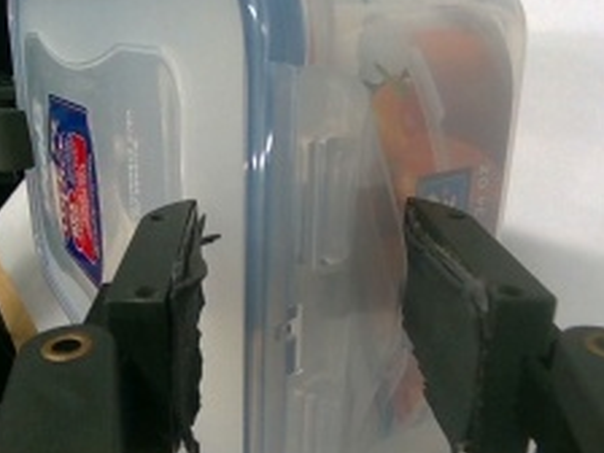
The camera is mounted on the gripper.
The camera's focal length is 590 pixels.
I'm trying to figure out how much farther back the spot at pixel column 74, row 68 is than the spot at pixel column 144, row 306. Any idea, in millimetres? 116 mm
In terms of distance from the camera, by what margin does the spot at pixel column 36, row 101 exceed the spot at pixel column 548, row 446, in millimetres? 152 mm
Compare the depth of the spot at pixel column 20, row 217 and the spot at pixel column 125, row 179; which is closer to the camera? the spot at pixel column 125, row 179
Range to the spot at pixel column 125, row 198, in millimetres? 168 mm
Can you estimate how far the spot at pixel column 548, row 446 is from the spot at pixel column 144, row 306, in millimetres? 50 mm
